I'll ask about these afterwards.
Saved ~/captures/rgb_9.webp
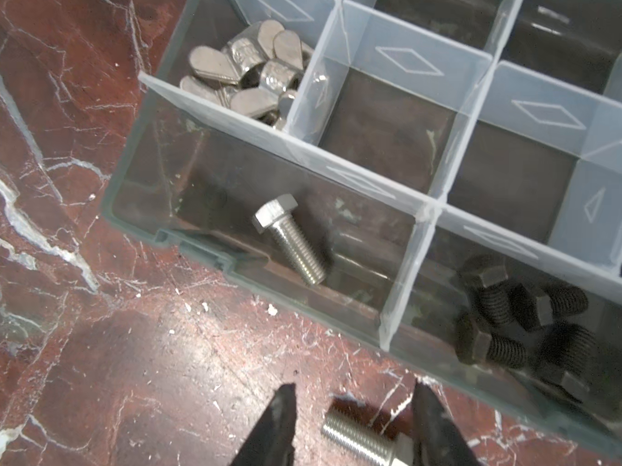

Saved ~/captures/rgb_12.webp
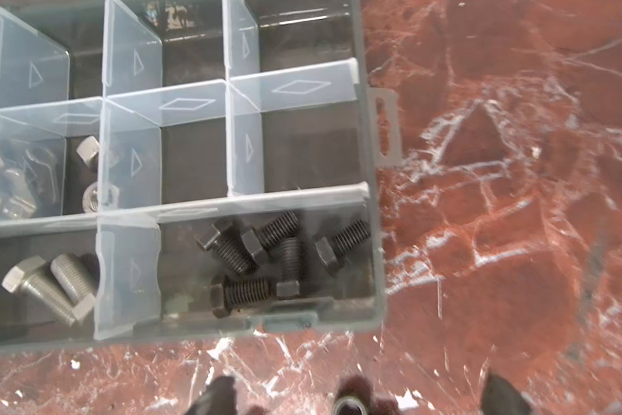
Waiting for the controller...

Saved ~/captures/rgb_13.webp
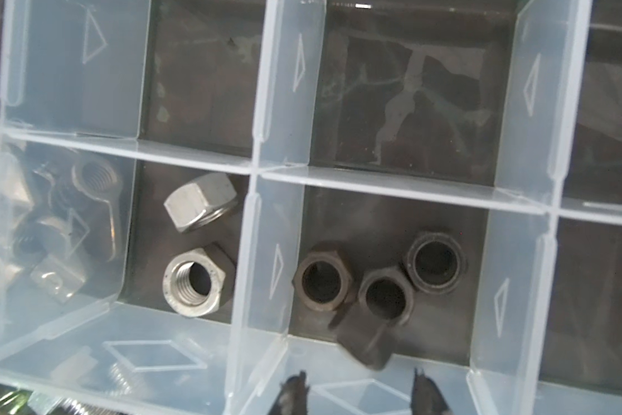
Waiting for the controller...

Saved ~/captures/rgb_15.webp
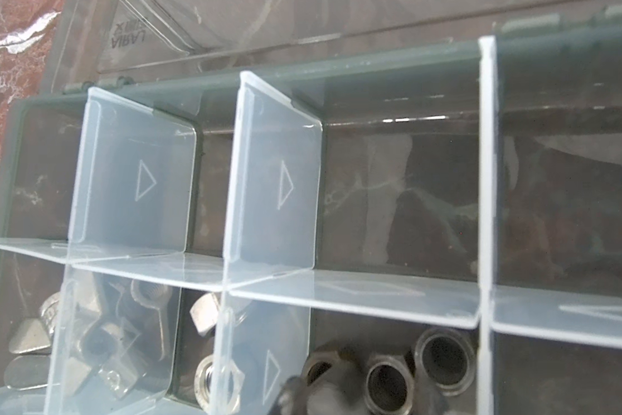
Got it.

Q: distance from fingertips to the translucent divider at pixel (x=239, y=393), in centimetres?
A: It measures 4 cm.
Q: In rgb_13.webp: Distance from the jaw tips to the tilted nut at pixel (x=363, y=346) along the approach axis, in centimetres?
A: 3 cm.
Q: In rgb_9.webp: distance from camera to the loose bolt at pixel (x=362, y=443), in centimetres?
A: That's 17 cm.
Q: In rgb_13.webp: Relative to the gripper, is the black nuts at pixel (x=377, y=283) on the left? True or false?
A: false
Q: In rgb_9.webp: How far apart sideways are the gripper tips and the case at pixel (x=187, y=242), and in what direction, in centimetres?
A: Probably 7 cm left.
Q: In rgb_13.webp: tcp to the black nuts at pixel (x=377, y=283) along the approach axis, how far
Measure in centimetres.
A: 5 cm ahead.
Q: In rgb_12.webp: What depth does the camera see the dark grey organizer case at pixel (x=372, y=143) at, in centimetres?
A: Approximately 21 cm.
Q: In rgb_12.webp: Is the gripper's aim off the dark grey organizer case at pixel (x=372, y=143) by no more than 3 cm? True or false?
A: true
